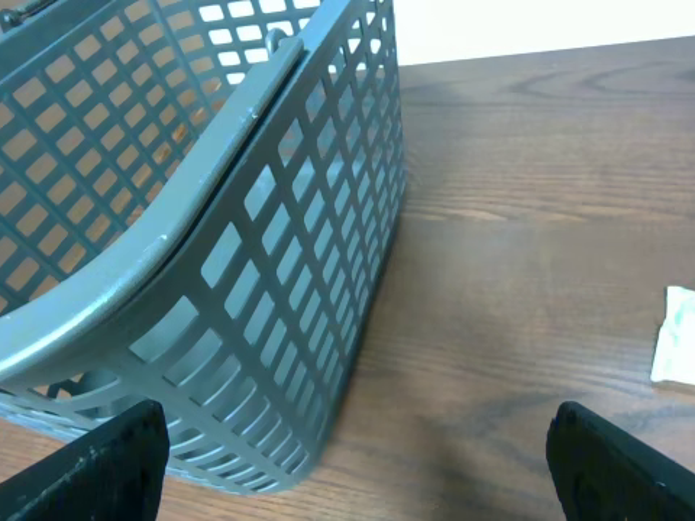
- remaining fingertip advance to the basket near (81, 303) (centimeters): 3.1
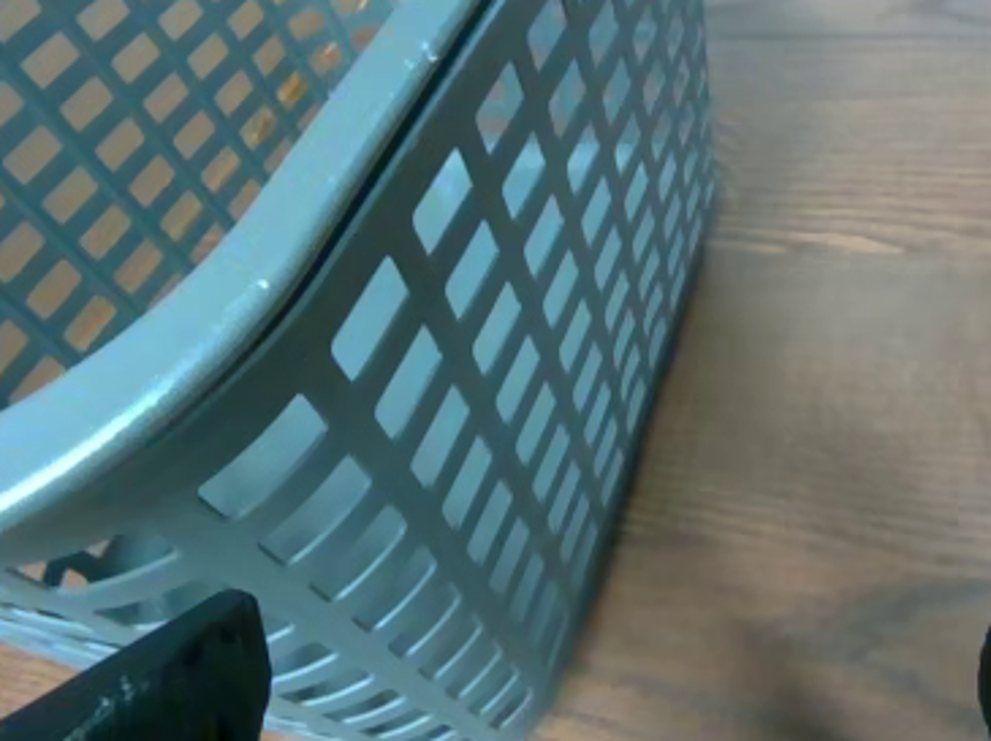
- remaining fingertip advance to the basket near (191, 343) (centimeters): 4.0
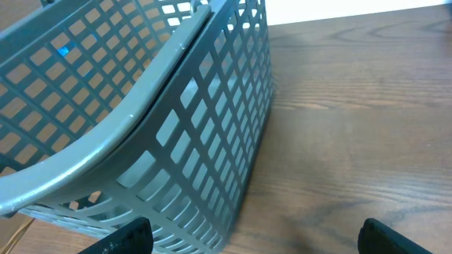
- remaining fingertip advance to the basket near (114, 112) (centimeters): 5.1
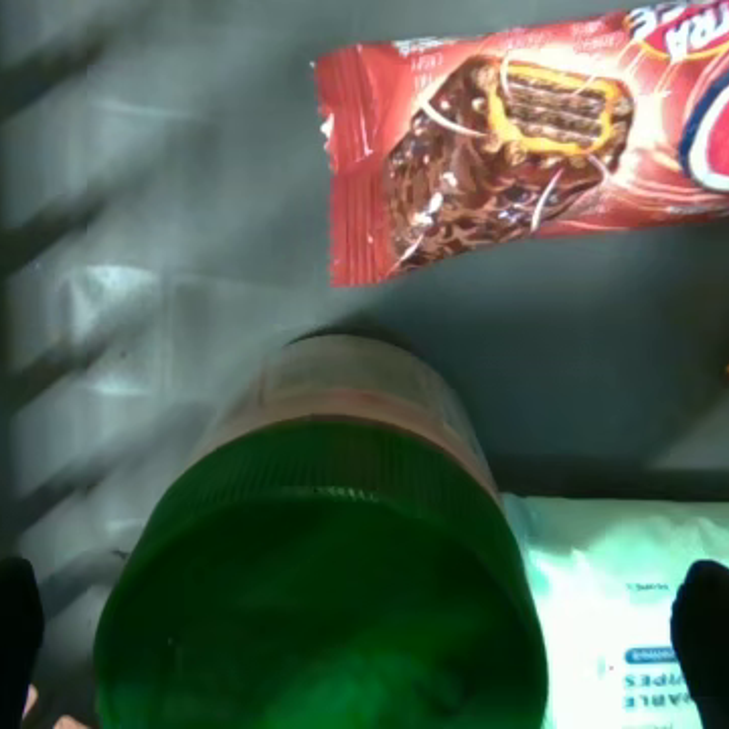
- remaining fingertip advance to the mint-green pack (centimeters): 5.2
